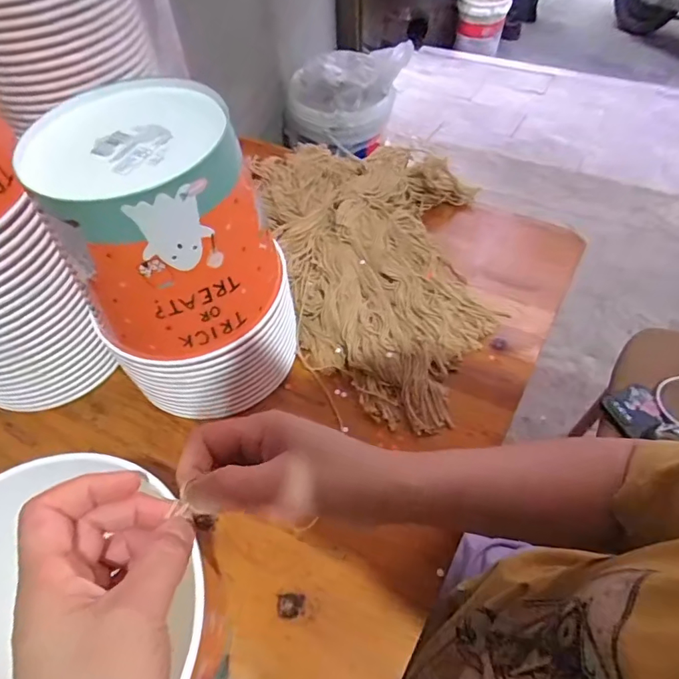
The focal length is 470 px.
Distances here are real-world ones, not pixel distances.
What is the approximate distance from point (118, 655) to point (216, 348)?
0.214 metres

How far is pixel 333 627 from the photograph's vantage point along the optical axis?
322 millimetres

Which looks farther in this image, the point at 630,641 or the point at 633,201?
the point at 633,201

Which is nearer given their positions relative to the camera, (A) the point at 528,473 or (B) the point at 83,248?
(B) the point at 83,248

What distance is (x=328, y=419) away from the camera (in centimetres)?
41.6

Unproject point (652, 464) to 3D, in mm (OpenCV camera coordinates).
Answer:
(203, 81, 313)

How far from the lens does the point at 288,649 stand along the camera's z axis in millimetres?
315

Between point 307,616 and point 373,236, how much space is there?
0.343m

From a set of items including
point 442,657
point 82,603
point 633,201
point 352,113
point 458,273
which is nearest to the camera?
point 82,603

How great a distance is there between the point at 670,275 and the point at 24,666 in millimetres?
1535

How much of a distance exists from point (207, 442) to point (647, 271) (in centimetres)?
139.4

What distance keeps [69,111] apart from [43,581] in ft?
0.941

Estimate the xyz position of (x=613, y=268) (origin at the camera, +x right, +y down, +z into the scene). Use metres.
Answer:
(0.733, -0.189, 1.307)

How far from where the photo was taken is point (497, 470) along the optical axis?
0.297 meters

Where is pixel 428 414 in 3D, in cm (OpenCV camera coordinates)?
(7.6, 6.5, 40.5)

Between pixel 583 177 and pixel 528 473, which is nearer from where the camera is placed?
pixel 528 473

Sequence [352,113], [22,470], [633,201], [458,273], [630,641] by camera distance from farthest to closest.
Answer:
1. [633,201]
2. [352,113]
3. [458,273]
4. [22,470]
5. [630,641]

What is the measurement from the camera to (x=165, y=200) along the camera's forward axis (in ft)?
0.845

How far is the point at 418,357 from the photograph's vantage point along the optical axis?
425 mm

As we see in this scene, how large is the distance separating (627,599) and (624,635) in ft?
0.069

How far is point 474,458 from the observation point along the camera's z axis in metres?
0.300

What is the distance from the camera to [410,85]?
2.428 m

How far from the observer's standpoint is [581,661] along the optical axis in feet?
0.786
